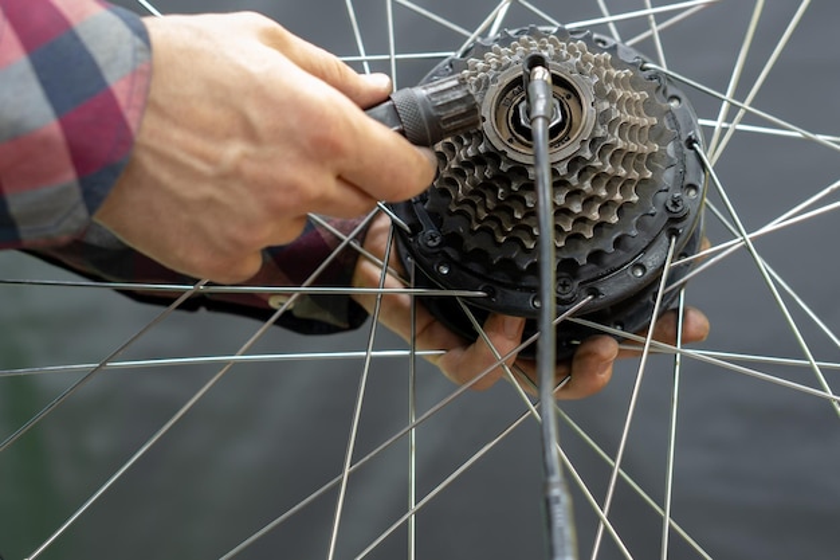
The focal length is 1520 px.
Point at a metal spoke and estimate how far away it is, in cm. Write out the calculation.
Pixel: (766, 275)
Edges: (697, 147), (839, 415)
Size in pixels = √((839 - 697)² + (415 - 147)²) = 303 px
Physical size ≈ 13.5 cm
Distance from the camera = focal length · physical size / size in pixels = 1520 · 13.5 / 303 = 67.7 cm
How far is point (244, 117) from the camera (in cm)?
56.3
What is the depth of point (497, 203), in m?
0.645
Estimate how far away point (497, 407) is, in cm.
90.6
